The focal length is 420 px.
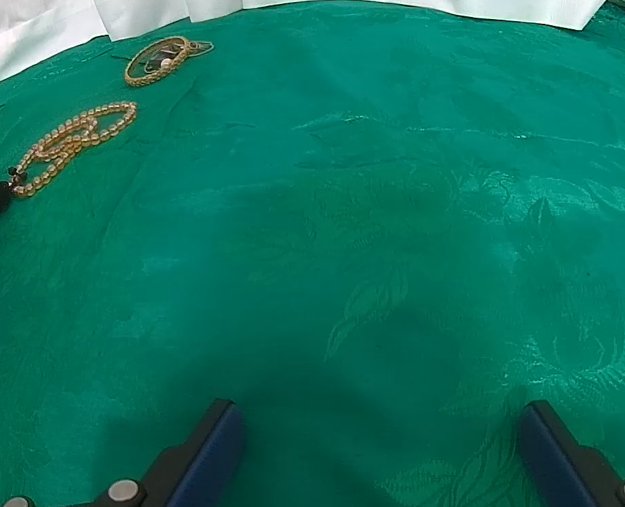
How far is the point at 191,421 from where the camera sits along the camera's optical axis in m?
0.110

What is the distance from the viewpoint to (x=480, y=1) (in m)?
0.366

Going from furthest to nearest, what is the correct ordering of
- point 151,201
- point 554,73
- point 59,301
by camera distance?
point 554,73 > point 151,201 > point 59,301

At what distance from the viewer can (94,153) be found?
0.791 ft

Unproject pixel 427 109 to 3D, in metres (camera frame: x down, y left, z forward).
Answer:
(-0.082, -0.062, 0.220)

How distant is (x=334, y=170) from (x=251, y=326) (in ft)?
0.283

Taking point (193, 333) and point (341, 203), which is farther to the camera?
point (341, 203)

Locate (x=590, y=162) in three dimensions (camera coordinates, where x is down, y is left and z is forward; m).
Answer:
(-0.050, -0.139, 0.176)

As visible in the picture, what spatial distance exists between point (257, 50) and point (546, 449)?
1.135ft

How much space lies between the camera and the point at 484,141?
0.634 feet

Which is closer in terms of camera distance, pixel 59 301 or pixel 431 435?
pixel 431 435

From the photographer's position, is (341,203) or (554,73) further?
(554,73)

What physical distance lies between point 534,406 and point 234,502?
8.1 centimetres

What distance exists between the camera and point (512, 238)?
5.70 inches

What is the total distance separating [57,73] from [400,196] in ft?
1.649

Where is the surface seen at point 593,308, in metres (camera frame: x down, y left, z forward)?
(0.018, -0.094, 0.118)

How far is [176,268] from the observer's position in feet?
0.507

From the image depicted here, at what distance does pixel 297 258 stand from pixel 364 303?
0.031 m

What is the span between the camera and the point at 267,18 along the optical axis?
40.4 centimetres

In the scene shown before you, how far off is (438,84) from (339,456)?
0.231m

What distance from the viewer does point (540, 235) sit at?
14.4 centimetres

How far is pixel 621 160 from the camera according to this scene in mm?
177

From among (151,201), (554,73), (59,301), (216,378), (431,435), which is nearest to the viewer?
(431,435)
